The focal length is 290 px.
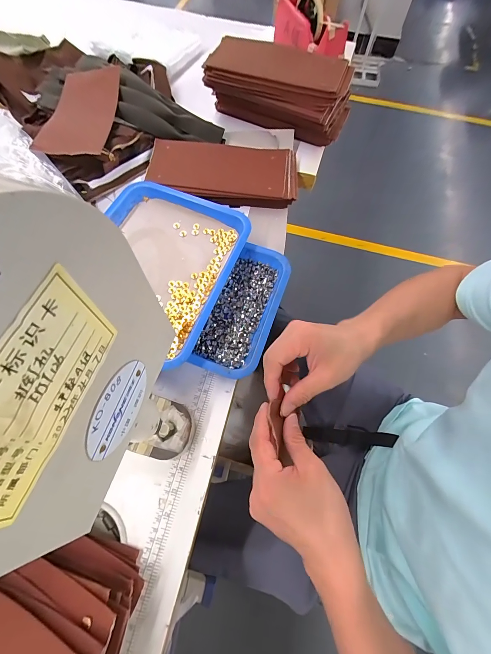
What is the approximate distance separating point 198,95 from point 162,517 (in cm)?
83.7

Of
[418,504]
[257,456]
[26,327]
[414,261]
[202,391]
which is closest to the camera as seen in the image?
[26,327]

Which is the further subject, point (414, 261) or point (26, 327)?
point (414, 261)

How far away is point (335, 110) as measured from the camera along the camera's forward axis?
550 millimetres

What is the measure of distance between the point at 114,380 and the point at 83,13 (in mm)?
1151

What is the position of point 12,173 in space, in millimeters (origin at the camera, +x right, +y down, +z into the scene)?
(-352, -233, 442)

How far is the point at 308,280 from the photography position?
4.675ft

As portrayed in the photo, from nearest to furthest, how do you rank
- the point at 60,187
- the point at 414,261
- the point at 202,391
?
1. the point at 202,391
2. the point at 60,187
3. the point at 414,261

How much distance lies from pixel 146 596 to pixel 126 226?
49.7cm

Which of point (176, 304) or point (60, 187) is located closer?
point (176, 304)

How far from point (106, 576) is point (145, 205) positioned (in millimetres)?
507

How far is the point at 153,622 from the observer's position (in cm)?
31.7

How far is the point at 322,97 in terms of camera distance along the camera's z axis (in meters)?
0.516

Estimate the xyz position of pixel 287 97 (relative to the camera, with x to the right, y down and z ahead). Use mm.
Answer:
(77, -420, 534)

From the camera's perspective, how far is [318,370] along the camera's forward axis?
307mm

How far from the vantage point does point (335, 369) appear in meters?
0.308

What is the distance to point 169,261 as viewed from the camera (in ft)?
1.523

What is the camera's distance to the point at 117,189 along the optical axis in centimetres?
53.4

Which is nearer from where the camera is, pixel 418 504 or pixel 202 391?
pixel 418 504

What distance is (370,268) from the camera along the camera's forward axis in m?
1.385

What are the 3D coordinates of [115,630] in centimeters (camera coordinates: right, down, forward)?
(-12.1, 28.1, 27.1)

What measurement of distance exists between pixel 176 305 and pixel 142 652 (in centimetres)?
39.3

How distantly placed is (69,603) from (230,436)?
1.943 ft
